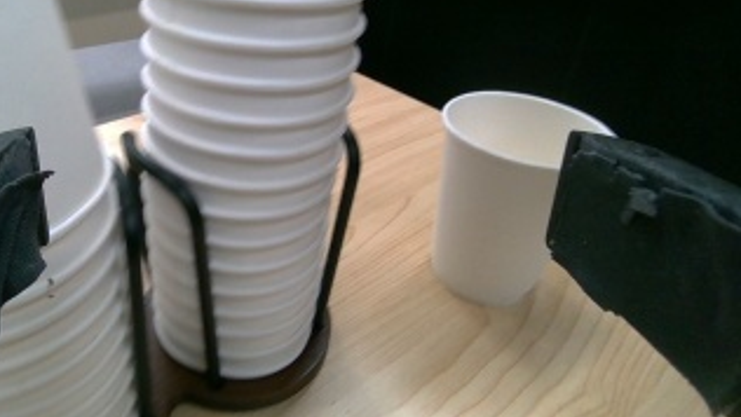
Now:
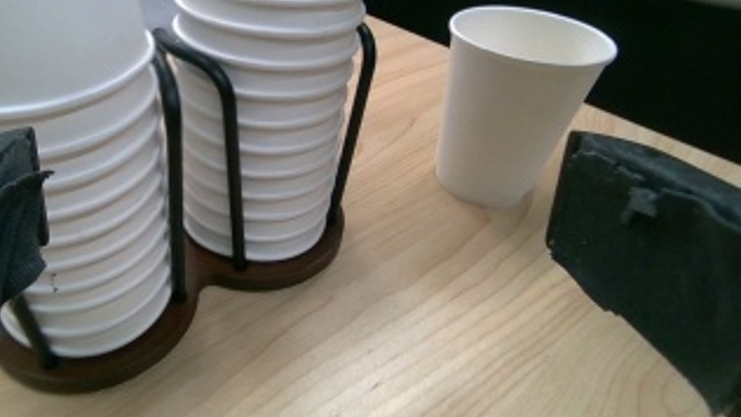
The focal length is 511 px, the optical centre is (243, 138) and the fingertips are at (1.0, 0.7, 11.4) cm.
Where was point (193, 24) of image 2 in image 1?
[162, 112]
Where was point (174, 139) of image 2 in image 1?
[134, 266]
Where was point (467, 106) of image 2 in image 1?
[462, 203]
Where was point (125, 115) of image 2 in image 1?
[82, 253]
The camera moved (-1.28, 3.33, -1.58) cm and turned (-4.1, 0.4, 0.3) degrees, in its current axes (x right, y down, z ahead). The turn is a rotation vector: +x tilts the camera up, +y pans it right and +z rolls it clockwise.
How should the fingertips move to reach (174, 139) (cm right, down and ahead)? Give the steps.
In image 1: (134, 266)
Lens distortion: small
Corrected for the turn = (134, 266) rotated by (4.1, -0.4, -0.3) degrees = (133, 228)
Parallax in y = 228 - 139 = 89 px
Pixels from centre = 228 - 138 = 90 px
Depth = (focal length * move down - pixels from centre * move ahead) / parallax = (511 * 3.33 - 90 * (-1.58)) / 89 = (1701.63 - (-142.2)) / 89 = 1843.83 / 89 = 20.7 cm
Right of the camera = (x - centre x) * depth / focal length = (174 - 243) * 20.7 / 511 = -2.8 cm
Down from the camera = (y - centre y) * depth / focal length = (139 - 138) * 20.7 / 511 = 0.0 cm
From the fingertips = (right, down, depth) - fingertips = (-2.8, 0.0, 20.7) - (1.0, 0.7, 11.4) = (-3.8, -0.7, 9.3) cm
Would the fingertips close on that exact spot? no
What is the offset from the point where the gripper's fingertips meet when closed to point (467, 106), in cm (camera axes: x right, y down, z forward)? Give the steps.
In image 1: (462, 203)
Lens distortion: small
Corrected for the turn = (462, 203) rotated by (4.1, -0.4, -0.3) degrees = (457, 165)
Parallax in y = 165 - 106 = 59 px
Pixels from centre = 165 - 138 = 27 px
Depth = (focal length * move down - pixels from centre * move ahead) / parallax = (511 * 3.33 - 27 * (-1.58)) / 59 = (1701.63 - (-42.66)) / 59 = 1744.29 / 59 = 29.6 cm
Right of the camera = (x - centre x) * depth / focal length = (467 - 243) * 29.6 / 511 = 13.0 cm
Down from the camera = (y - centre y) * depth / focal length = (106 - 138) * 29.6 / 511 = -1.9 cm
From the fingertips = (right, down, depth) - fingertips = (13.0, -1.9, 29.6) - (1.0, 0.7, 11.4) = (12.0, -2.6, 18.2) cm
Would the fingertips close on that exact spot? no
